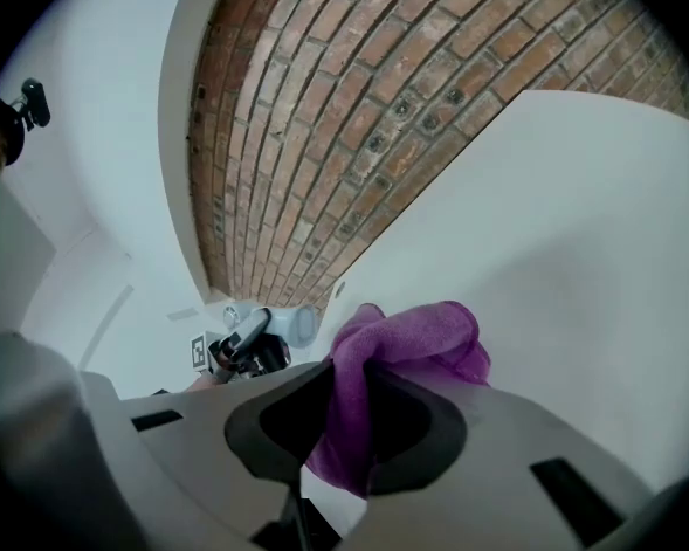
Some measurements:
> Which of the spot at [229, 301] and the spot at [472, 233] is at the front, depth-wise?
It looks like the spot at [472, 233] is nearer.
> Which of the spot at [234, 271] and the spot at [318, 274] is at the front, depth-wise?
It looks like the spot at [318, 274] is nearer.
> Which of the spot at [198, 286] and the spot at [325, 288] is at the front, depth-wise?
It looks like the spot at [325, 288] is nearer.
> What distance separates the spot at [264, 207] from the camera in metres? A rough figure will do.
The spot at [264, 207] sits about 0.55m away.
